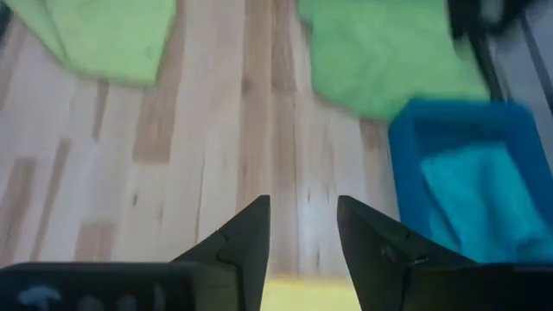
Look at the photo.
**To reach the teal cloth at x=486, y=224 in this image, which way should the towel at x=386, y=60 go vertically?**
Down

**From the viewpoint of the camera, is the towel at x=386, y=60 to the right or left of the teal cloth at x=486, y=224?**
Left

